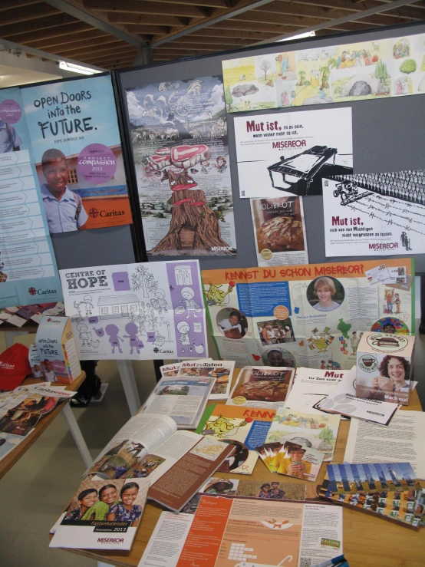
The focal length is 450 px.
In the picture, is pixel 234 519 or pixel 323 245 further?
pixel 323 245

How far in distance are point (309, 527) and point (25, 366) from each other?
1.26m

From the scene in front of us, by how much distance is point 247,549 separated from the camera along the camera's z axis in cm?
100

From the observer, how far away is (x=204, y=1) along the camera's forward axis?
15.8 ft

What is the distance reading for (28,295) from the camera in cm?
188

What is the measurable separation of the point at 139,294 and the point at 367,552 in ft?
3.88

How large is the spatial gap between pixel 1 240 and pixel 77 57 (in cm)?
579

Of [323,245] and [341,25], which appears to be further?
[341,25]

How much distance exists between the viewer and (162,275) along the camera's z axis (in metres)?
1.77

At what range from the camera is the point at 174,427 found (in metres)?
1.42

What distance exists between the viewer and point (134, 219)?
1.74 m

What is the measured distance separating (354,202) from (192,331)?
0.78 meters

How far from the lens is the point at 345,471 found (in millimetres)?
1165

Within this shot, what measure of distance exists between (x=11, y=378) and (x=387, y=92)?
170cm

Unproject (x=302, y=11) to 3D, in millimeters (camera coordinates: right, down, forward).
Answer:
(1164, -3518, 5836)

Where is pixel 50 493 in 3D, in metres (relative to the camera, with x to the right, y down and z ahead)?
(-0.82, 1.06, 2.28)

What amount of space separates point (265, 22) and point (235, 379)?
18.8ft

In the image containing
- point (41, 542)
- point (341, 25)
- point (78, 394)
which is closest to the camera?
point (41, 542)

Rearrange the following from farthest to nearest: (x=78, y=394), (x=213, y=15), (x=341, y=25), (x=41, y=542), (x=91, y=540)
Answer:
(x=341, y=25)
(x=213, y=15)
(x=78, y=394)
(x=41, y=542)
(x=91, y=540)

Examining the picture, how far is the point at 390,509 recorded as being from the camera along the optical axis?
105 centimetres

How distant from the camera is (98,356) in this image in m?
1.90

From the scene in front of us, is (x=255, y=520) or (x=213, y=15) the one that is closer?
(x=255, y=520)

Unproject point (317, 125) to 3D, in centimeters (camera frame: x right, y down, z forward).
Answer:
(35, -53, 150)
